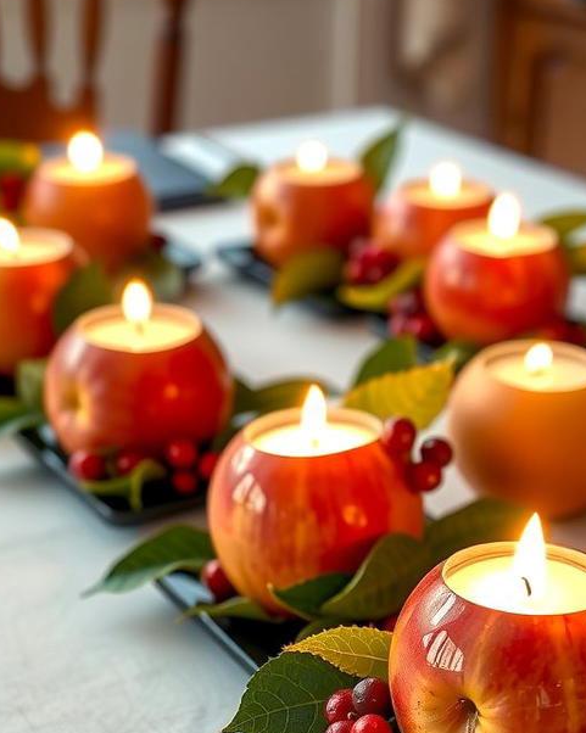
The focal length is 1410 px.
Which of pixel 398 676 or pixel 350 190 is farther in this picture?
pixel 350 190

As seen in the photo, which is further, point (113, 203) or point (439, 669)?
point (113, 203)

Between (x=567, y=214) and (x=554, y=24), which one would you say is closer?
(x=567, y=214)

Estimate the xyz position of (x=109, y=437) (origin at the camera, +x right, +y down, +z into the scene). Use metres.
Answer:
(-0.10, 0.04, 0.74)

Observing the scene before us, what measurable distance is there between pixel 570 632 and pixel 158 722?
0.20 meters

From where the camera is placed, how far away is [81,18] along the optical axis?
2426mm

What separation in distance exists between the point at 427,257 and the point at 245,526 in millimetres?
406

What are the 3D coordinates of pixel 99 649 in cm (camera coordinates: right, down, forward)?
(-9, 13, 63)

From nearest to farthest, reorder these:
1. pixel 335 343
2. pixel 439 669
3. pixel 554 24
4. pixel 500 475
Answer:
1. pixel 439 669
2. pixel 500 475
3. pixel 335 343
4. pixel 554 24

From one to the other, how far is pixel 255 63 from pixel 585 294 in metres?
1.76

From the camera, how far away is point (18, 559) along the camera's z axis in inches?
27.8

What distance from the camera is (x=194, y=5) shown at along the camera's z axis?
258 centimetres

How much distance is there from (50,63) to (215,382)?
6.02 feet

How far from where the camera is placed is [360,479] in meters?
0.60

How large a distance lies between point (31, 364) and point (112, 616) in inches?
8.4

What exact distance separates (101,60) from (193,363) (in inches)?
73.6

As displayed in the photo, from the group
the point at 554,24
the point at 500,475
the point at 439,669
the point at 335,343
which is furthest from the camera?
the point at 554,24

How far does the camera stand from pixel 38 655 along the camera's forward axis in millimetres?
626

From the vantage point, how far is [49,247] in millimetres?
895

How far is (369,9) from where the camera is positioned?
8.61 ft

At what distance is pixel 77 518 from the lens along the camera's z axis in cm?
75

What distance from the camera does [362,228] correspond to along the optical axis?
103 centimetres

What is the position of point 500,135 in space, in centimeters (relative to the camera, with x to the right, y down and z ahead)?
(39, -44, 268)
